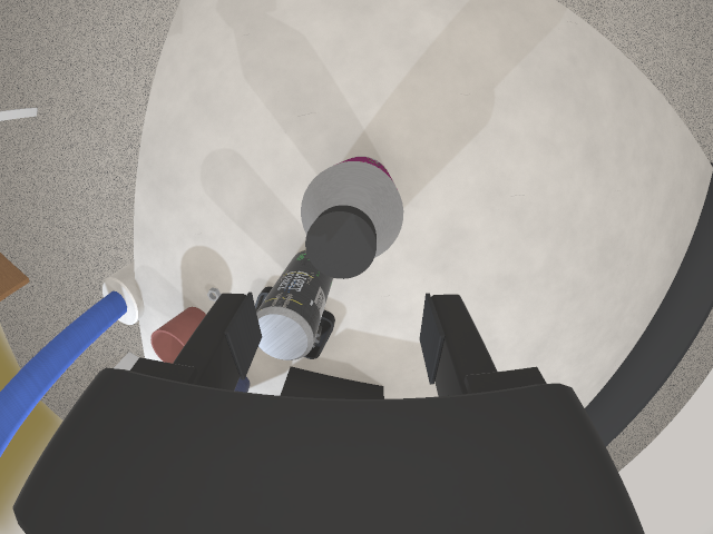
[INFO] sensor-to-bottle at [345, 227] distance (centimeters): 11.8
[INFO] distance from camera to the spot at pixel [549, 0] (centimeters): 18.5
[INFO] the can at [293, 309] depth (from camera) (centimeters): 21.4
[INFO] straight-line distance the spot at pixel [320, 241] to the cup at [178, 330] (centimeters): 30.0
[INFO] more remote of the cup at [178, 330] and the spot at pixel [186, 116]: cup at [178, 330]
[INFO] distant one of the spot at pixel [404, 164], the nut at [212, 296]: nut at [212, 296]
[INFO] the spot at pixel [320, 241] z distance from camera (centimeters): 12.1
